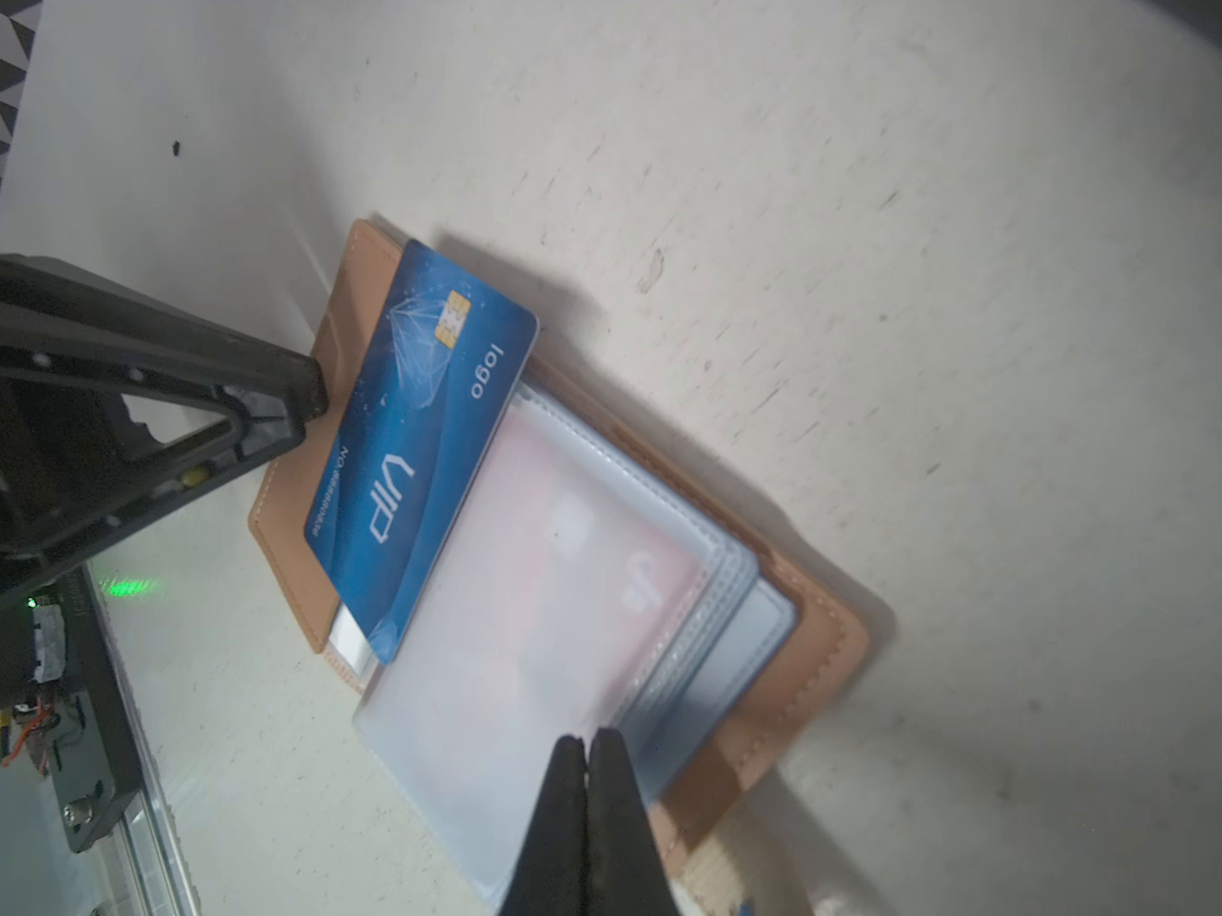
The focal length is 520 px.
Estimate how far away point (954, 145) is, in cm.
8.2
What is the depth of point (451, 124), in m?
0.13
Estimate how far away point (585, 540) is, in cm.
10.5
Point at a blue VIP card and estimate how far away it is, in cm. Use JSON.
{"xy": [452, 338], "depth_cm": 11.2}
